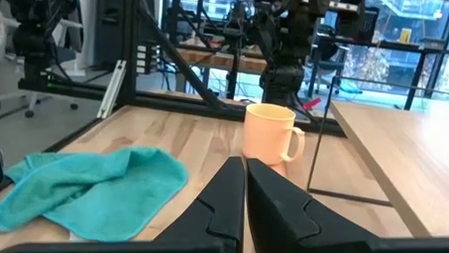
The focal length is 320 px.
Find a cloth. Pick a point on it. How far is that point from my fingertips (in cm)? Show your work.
Where the fingertips would meet: pixel (252, 170), depth ≈ 10.9 cm
Cloth: pixel (99, 192), depth ≈ 40.3 cm
Ahead = object depth - fingertip depth = 40.3 - 10.9 = 29.4 cm
Right of the fingertips ≈ -16.2 cm
Down from the fingertips ≈ 7.9 cm
Straight-line distance = √(ahead² + right² + down²) = √(29.4² + (-16.2)² + 7.9²) = 34.5 cm
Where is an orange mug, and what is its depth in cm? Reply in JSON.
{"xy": [269, 121], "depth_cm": 53.5}
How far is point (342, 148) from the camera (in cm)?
68.5
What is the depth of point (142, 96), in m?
0.808
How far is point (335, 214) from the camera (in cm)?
6.9
